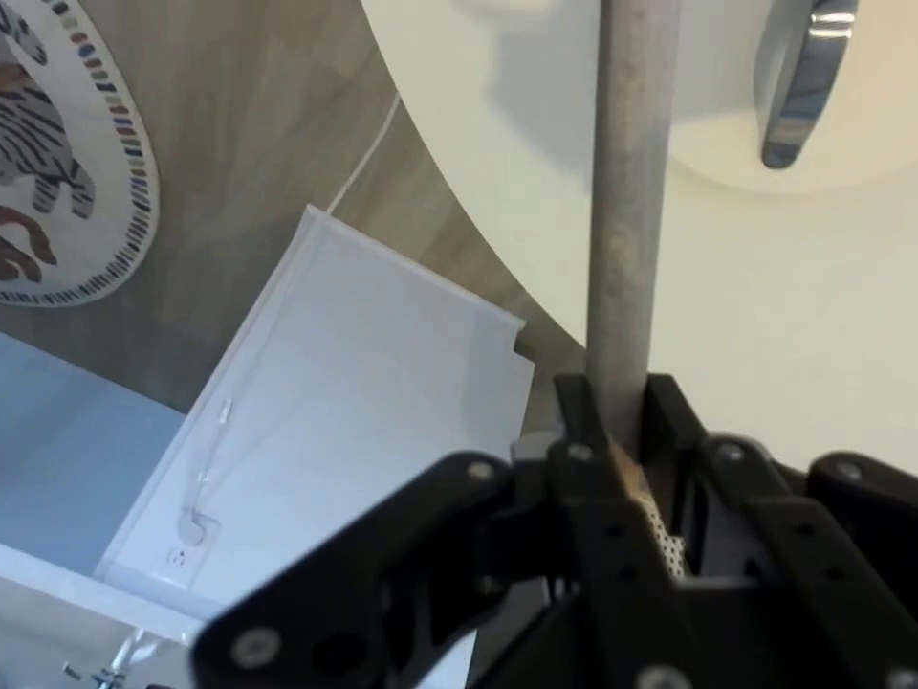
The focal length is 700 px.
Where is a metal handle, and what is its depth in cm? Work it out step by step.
Position in the image: (817, 44)
Opposite edges: (781, 73), (831, 90)
Size in pixels = sqrt((831 - 781)**2 + (90 - 73)**2) = 53 px
Real size ~ 2.7 cm
Distance from the camera = focal length * real size / size in pixels = 700 * 2.7 / 53 = 35.7 cm
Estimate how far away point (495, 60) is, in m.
0.443
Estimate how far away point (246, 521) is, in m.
1.152
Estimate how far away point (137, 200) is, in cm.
172.7
